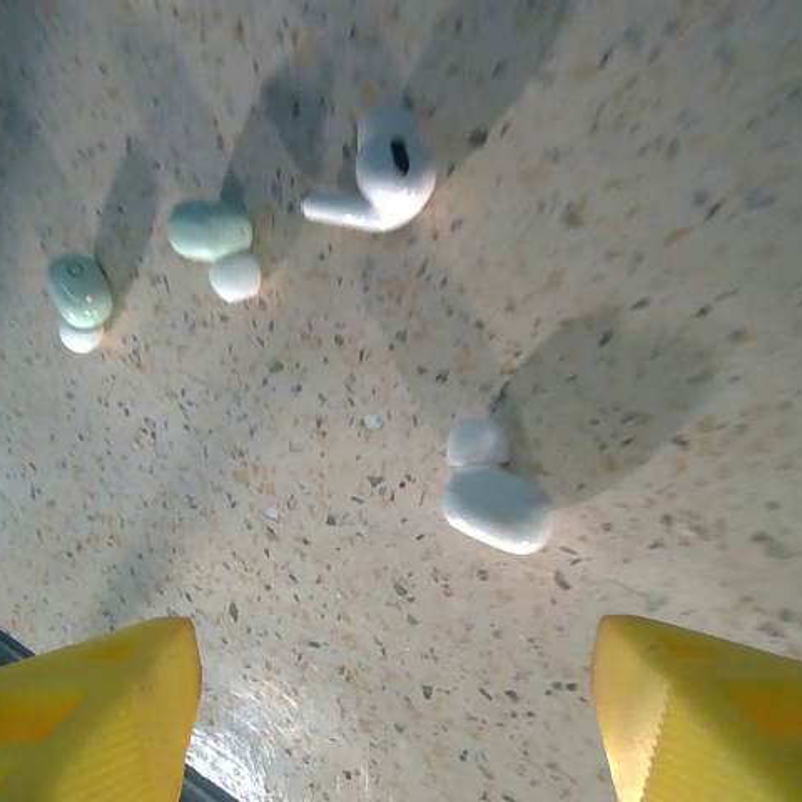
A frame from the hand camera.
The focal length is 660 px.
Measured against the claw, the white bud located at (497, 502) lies right.
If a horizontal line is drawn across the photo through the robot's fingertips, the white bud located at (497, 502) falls above it.
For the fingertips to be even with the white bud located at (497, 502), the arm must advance 1.2 inches.
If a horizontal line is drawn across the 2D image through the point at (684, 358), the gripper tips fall below it.
